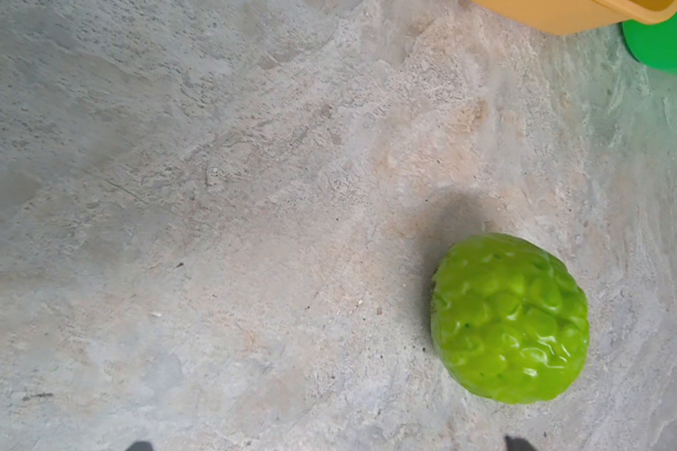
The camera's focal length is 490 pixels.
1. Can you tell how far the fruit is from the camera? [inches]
8.2 inches
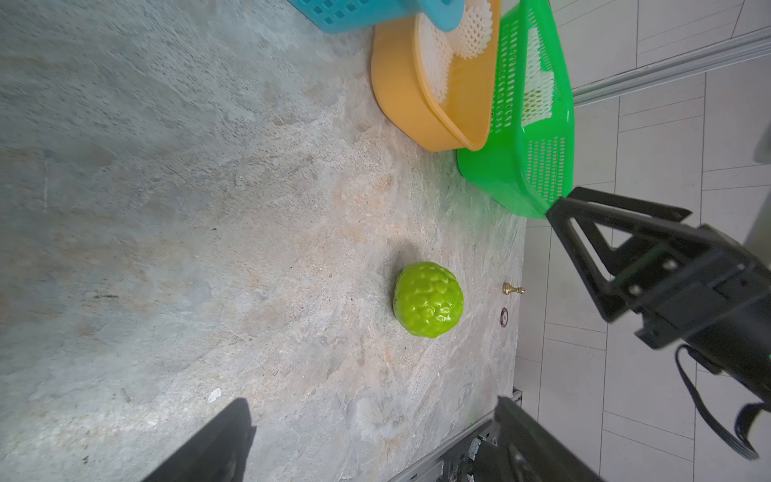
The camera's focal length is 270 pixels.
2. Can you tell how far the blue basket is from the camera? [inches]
7.7 inches
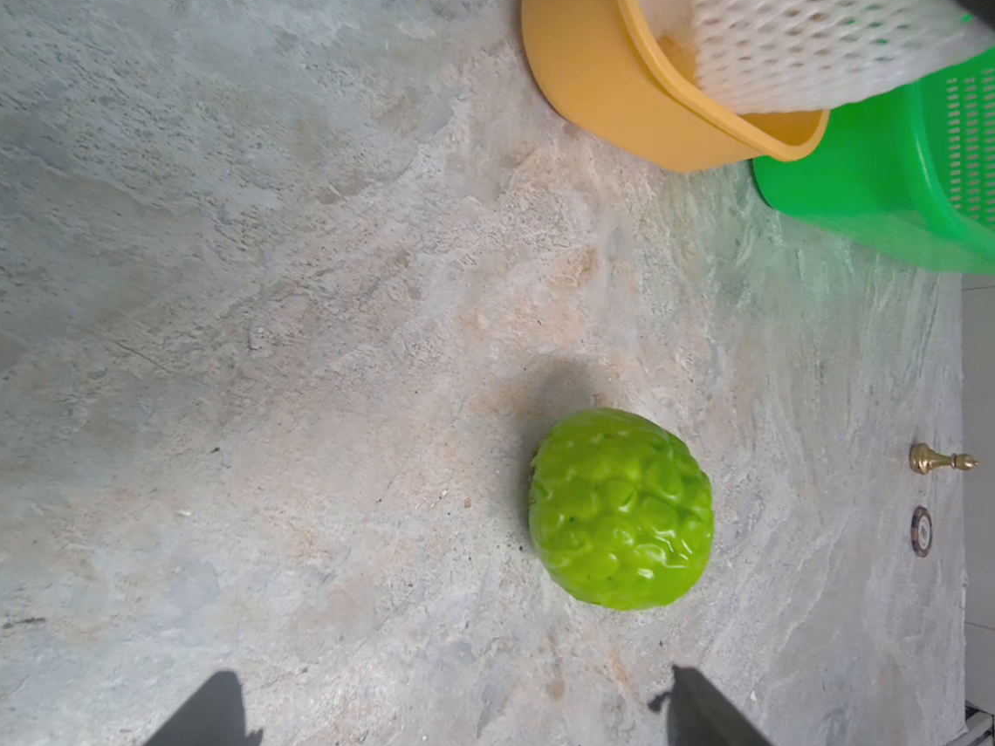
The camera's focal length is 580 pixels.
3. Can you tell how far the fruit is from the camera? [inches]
8.1 inches
